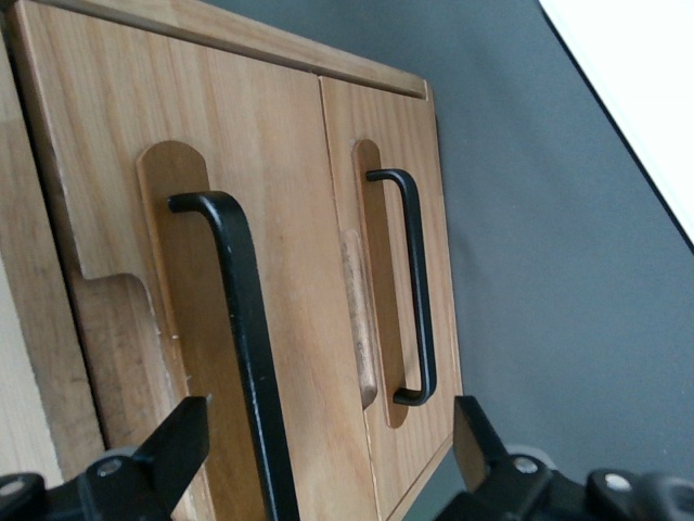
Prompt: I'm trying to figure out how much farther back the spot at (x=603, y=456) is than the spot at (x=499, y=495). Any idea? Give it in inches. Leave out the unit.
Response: 11.0

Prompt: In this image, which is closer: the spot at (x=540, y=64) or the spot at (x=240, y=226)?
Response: spot at (x=240, y=226)

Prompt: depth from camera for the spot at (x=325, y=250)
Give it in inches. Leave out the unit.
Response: 9.9

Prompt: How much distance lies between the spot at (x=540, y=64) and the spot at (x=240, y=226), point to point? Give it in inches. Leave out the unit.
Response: 11.5

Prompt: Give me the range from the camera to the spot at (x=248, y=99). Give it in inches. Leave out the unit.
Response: 8.0

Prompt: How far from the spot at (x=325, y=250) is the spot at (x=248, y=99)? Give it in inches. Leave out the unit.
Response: 3.7

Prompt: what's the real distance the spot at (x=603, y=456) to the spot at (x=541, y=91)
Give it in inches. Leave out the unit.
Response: 12.4

